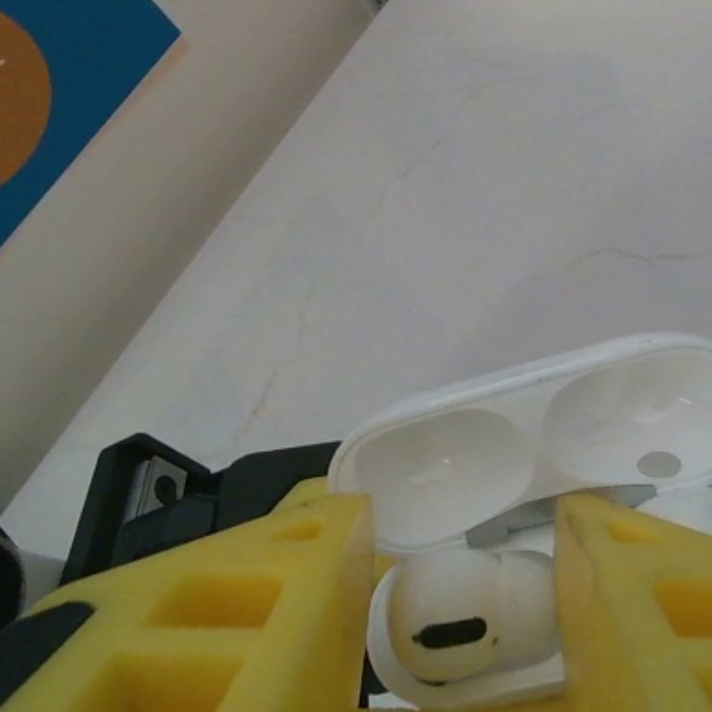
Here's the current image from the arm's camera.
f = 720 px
To grasp the glossy white earbud, the gripper must open about one inch.
The actual distance between the open charging case at [606, 419] and the bench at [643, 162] is close to nineteen inches.
In the comparison between the glossy white earbud and the bench, the closer to the camera is the glossy white earbud.
